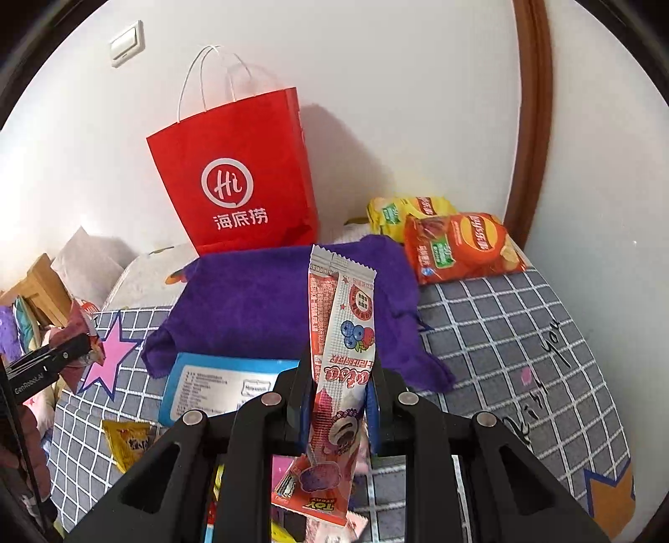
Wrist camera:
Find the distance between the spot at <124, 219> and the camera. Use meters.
0.461 meters
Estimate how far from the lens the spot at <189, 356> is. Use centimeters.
23.8 centimeters
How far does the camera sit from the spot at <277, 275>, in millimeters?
397 millimeters
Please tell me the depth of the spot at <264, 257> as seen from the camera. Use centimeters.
40.0 centimeters
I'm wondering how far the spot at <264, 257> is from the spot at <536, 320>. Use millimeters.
428 millimeters
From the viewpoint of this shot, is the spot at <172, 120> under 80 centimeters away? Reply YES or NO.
YES
